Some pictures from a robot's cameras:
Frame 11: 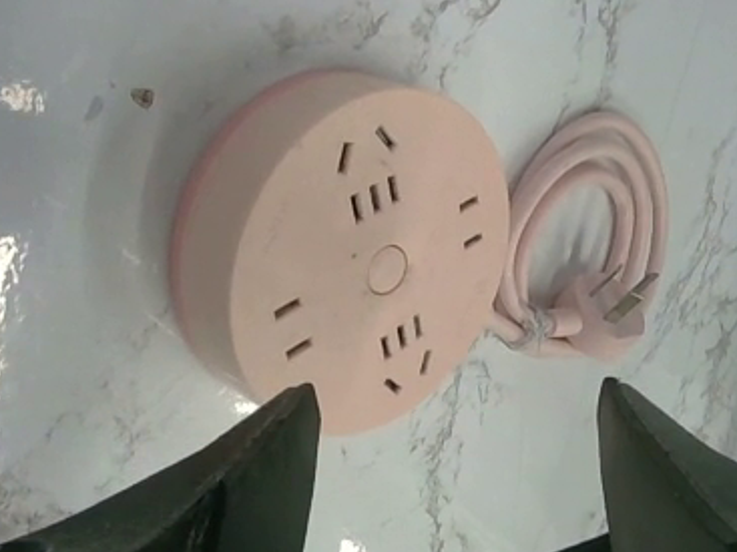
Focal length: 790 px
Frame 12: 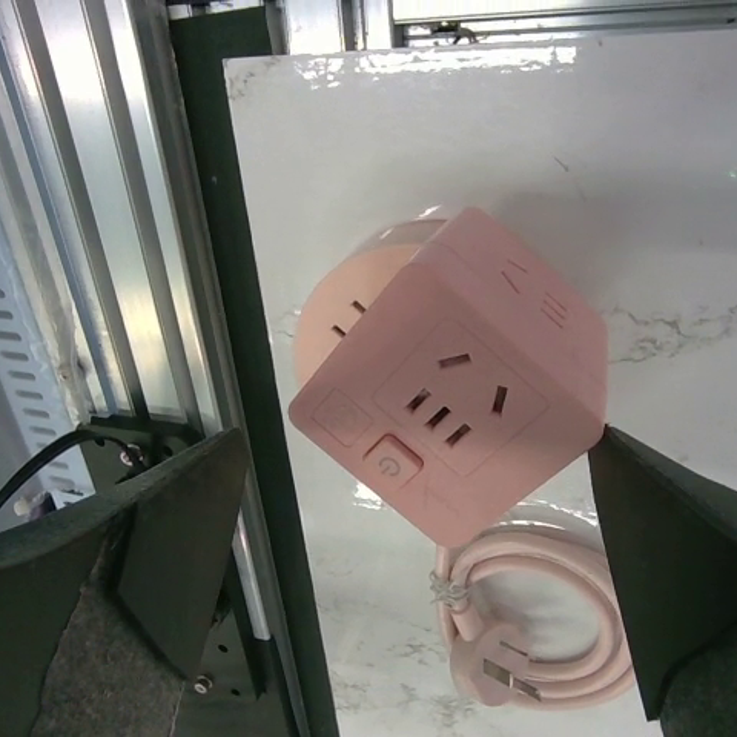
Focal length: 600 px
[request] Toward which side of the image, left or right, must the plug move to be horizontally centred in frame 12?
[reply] left
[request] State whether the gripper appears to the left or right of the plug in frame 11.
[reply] left
